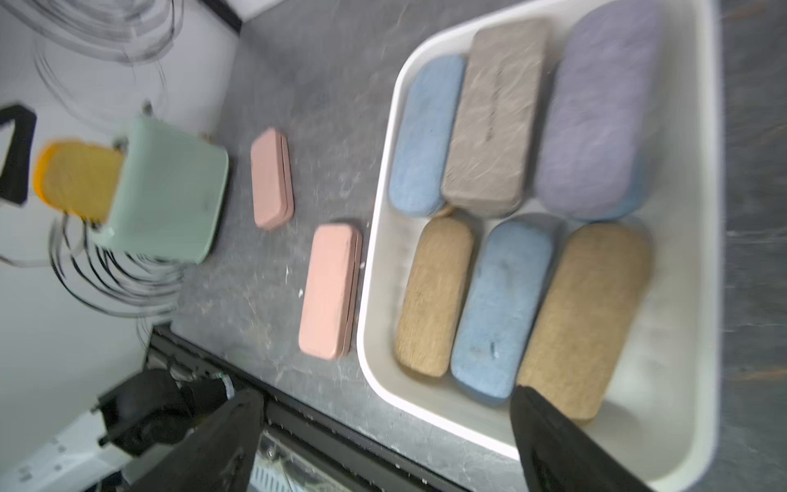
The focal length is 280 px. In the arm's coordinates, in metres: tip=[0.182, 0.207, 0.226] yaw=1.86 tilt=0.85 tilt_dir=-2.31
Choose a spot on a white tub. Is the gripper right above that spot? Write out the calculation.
White tub: at (654, 426)
Spot straight below the gripper: (489, 351)
Gap right in the picture ≈ 0.107 m
Gap up in the picture ≈ -0.041 m
Picture right, in the arm's axes = (cos(yaw), sin(yaw)) = (cos(1.86), sin(1.86)) = (-0.285, 0.958)
Picture up, in the arm's axes = (-sin(yaw), cos(yaw)) = (-0.958, -0.285)
Move = gap right * picture right + gap up * picture up = 0.107 * (-0.285, 0.958) + (-0.041) * (-0.958, -0.285) = (0.009, 0.114) m
New position = tip + move = (0.182, 0.207) + (0.009, 0.114) = (0.191, 0.321) m
Distance to move = sqrt(0.009^2 + 0.114^2) = 0.114 m
Lined up (within 0.02 m)? 0.114 >= 0.02, so no
